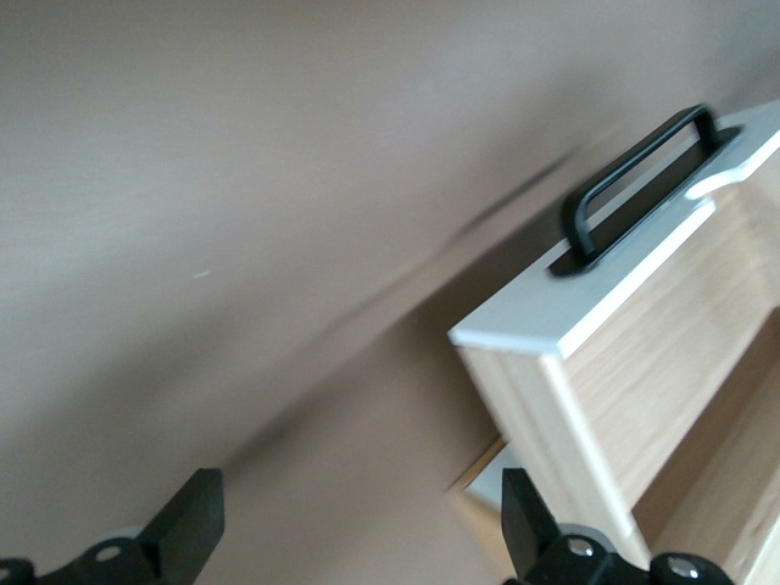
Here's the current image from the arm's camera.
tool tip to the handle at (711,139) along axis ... 6.8 inches.
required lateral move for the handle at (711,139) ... Right.
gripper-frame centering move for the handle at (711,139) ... 9.0 inches right / 6.2 inches up.
